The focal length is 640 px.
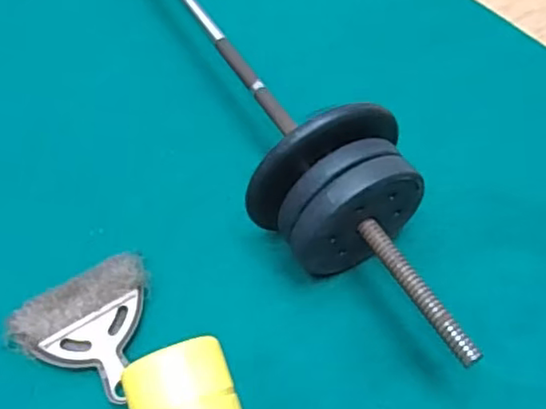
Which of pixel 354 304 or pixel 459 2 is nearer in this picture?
pixel 354 304

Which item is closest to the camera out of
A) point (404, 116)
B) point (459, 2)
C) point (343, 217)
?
point (343, 217)

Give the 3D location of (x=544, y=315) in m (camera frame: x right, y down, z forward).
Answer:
(0.356, 0.144, 0.851)

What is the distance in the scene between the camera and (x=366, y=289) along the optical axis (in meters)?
0.835

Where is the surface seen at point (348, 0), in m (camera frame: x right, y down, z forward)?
(0.141, -0.383, 1.175)

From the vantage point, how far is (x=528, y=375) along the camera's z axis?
798 mm

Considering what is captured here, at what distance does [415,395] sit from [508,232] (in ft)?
0.942

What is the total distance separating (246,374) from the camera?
0.762 meters

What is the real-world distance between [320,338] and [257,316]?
0.268 feet

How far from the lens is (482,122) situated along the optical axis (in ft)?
3.218

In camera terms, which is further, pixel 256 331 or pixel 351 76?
pixel 351 76

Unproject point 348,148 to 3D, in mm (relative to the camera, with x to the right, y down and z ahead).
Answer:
(87, -66, 736)

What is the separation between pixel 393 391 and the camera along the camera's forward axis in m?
0.762

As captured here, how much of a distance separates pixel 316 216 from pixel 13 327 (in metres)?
0.393

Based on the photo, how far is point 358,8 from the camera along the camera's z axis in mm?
1163

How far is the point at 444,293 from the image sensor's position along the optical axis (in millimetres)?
831

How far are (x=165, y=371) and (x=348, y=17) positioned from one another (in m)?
0.900

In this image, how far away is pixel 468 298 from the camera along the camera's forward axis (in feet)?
2.730

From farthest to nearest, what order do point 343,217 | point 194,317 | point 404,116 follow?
point 404,116
point 194,317
point 343,217

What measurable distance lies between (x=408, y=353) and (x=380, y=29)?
23.63 inches

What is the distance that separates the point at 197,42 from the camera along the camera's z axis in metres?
1.107

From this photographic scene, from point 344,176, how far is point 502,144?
0.377 metres

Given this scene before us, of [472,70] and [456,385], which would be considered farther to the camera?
[472,70]
